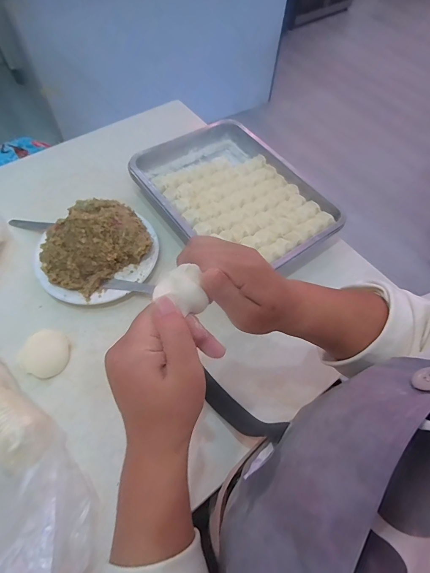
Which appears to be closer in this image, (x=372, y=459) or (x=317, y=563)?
(x=317, y=563)

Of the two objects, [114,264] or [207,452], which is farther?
[114,264]

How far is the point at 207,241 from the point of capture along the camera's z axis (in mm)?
259

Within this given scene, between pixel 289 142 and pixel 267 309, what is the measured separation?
205.9cm

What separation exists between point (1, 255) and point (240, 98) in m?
1.834

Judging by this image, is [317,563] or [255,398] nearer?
[317,563]

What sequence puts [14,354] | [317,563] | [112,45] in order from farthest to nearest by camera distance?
[112,45], [14,354], [317,563]

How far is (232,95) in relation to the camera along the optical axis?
1.925 m

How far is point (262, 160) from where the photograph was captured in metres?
0.670

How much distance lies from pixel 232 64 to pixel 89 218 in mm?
1715

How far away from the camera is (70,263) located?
1.761 ft

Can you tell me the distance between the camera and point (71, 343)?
1.672ft

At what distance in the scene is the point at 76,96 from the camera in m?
1.449

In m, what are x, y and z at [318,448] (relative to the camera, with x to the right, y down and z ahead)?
(0.077, 0.120, 0.231)

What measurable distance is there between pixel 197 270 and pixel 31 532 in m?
0.354

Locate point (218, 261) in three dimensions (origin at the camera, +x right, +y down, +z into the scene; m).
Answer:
(0.002, -0.019, 0.232)

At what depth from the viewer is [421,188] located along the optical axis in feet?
5.731

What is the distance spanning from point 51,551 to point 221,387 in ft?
0.879

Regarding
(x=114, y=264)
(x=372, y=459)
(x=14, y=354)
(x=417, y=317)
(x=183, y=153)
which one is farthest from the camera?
(x=183, y=153)

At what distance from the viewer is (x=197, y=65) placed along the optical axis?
5.800 feet

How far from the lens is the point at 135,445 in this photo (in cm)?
21.0

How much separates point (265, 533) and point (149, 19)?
201.1cm

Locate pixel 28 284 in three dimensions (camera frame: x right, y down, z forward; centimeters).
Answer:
(-33.4, -0.3, 56.2)
